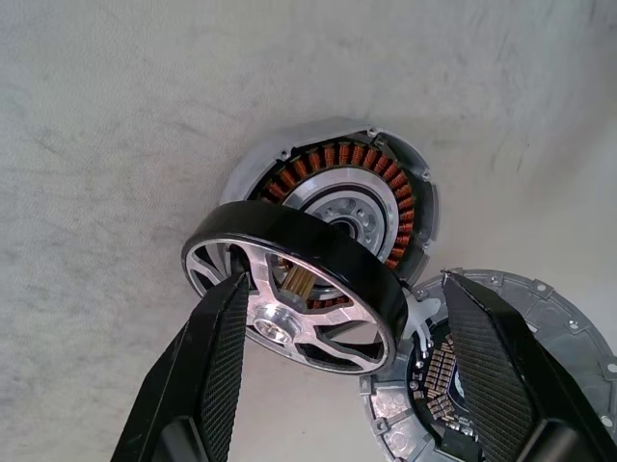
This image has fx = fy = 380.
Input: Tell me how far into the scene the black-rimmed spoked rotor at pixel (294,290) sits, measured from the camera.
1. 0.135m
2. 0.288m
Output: 1.
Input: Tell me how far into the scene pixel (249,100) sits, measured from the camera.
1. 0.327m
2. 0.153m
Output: 2.
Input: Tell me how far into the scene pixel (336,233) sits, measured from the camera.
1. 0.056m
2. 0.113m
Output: 2.
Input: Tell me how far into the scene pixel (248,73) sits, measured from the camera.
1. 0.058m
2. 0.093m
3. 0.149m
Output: 3.
